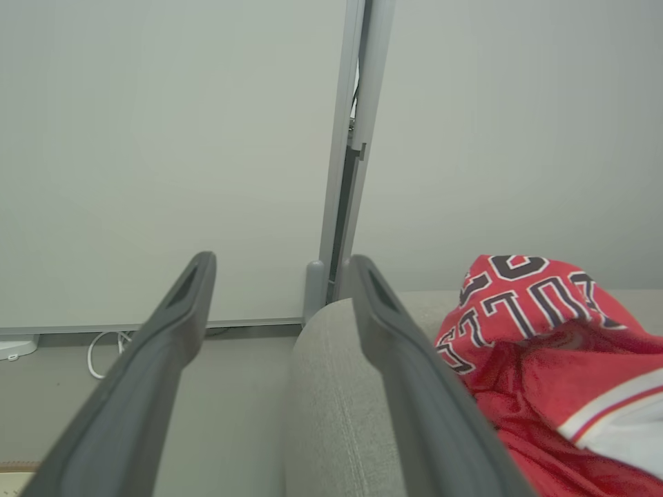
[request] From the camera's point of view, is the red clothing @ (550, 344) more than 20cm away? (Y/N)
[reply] Y
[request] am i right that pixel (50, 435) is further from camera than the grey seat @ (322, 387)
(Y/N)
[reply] Y
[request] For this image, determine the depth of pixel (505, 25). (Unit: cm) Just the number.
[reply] 59.5
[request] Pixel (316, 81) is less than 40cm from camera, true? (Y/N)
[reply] N
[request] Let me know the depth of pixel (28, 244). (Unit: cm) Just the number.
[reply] 57.9
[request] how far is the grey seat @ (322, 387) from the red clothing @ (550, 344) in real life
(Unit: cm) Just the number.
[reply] 21.1
